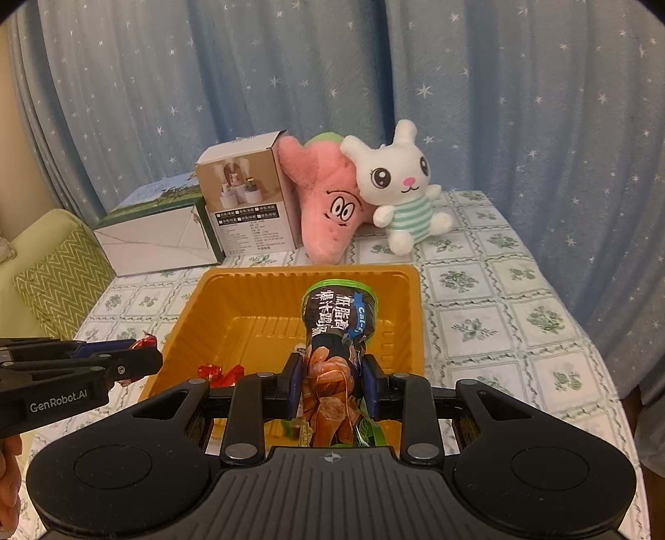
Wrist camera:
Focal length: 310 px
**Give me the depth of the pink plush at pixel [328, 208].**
18.1 inches

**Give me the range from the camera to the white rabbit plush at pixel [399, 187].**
16.1 inches

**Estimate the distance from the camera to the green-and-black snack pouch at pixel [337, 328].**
5.8 inches

